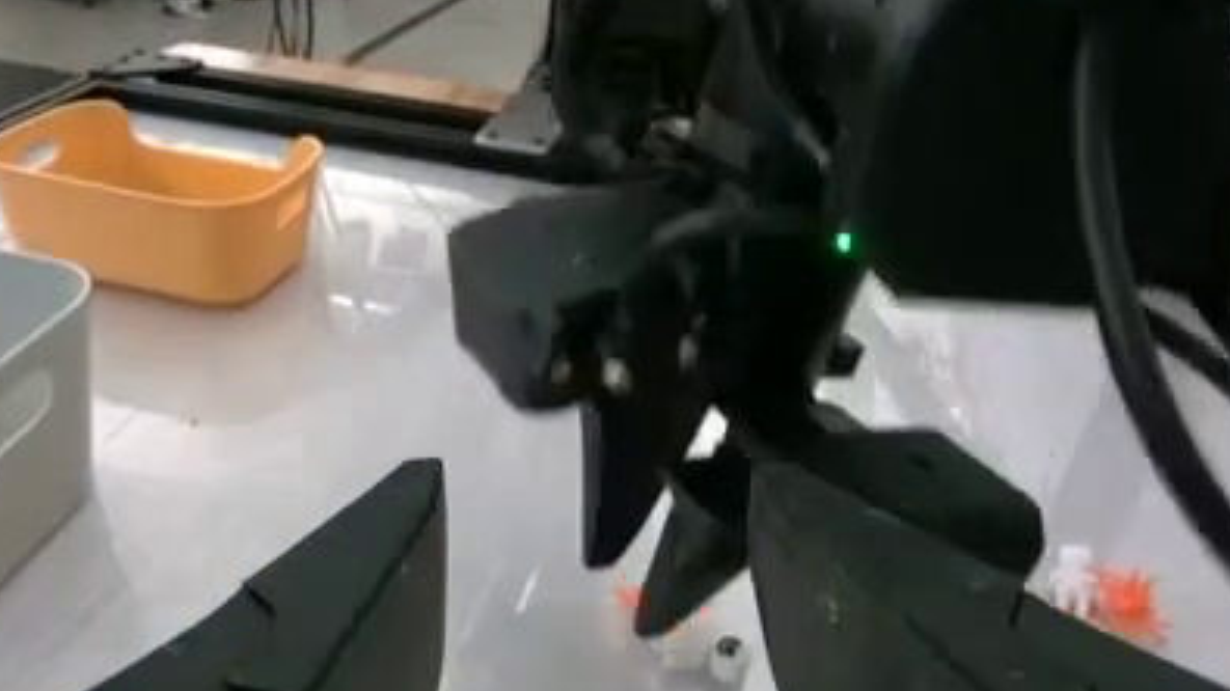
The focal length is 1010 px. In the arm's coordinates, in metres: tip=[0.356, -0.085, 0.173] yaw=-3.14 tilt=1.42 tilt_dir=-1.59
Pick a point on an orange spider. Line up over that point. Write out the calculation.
Orange spider: pixel (1128, 589)
Where the gripper would land: below the picture
Error right in the picture ≈ 0.217 m
Error up in the picture ≈ 0.170 m
Picture right, in the arm's axes = (cos(yaw), sin(yaw)) = (cos(-3.14), sin(-3.14)) = (-1.000, -0.002)
Picture up, in the arm's axes = (-sin(yaw), cos(yaw)) = (0.002, -1.000)
Move = error right × picture right + error up × picture up = 0.217 × (-1.000, -0.002) + 0.170 × (0.002, -1.000) = (-0.217, -0.170) m
New position = tip + move = (0.356, -0.085) + (-0.217, -0.170) = (0.139, -0.255) m
Length of the move = √((-0.217)² + (-0.170)²) = 0.276 m
Already lined up (within 0.02 m)? 0.276 ≥ 0.02, so no
